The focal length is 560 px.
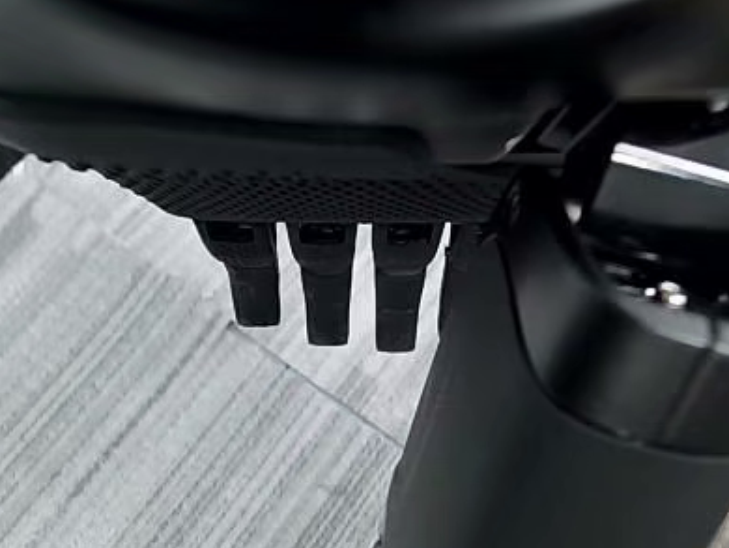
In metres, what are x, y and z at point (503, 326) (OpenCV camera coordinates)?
(0.017, 0.006, 0.069)

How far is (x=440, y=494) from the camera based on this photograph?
0.082 metres

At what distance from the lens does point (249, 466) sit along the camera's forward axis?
0.540 m

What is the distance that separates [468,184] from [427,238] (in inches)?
2.20

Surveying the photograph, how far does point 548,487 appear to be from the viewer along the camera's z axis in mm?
67

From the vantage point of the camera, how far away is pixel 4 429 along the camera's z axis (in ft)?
1.823

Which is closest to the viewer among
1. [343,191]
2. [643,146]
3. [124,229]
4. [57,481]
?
[643,146]

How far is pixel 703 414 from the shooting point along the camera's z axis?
5.9 cm

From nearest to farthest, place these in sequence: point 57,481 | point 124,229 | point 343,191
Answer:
1. point 343,191
2. point 57,481
3. point 124,229

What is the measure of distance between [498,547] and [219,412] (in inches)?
20.52

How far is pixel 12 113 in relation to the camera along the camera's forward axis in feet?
0.204

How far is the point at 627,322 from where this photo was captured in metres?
0.058

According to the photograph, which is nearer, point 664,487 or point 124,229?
point 664,487

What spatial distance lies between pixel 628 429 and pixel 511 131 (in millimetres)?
35

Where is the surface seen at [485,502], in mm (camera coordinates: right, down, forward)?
(16, 31, 74)

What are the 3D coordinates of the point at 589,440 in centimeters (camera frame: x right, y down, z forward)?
(2.6, 1.9, 6.3)

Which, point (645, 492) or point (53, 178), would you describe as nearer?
point (645, 492)

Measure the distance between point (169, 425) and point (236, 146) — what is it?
1.793 ft

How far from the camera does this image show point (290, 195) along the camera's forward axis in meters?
0.087

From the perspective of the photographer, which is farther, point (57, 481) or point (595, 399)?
point (57, 481)

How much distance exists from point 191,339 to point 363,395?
0.187 m

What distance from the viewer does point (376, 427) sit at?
0.549m

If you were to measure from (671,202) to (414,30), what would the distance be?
0.110ft
